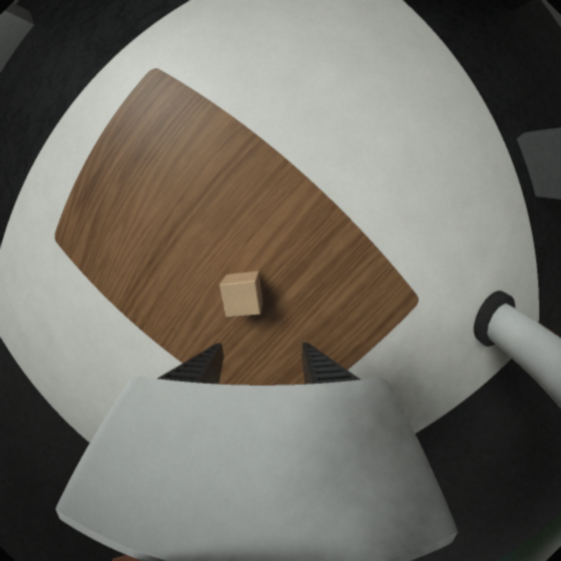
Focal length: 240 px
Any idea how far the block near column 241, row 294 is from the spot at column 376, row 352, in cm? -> About 19.3 centimeters.
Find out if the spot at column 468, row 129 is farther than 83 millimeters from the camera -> Yes.
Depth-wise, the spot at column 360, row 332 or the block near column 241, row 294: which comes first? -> The block near column 241, row 294 is nearer.
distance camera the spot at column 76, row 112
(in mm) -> I'd estimate 185 millimeters.
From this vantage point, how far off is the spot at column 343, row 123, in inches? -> 8.2 inches from the camera.
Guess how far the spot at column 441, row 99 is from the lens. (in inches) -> The camera is 7.4 inches from the spot at column 441, row 99.
